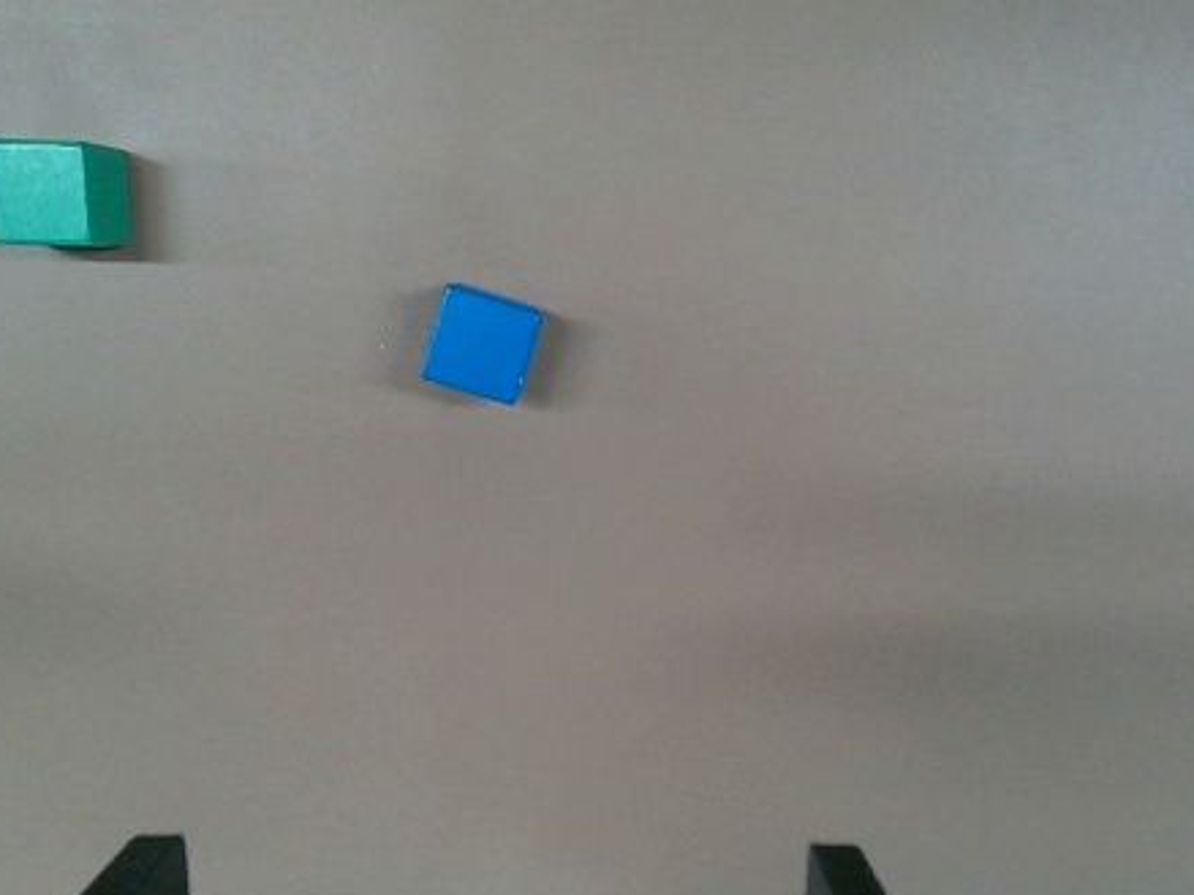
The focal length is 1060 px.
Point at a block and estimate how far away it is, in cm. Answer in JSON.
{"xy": [55, 191], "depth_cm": 50.3}
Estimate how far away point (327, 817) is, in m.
0.631
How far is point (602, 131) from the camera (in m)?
0.548
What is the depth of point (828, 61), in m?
0.542
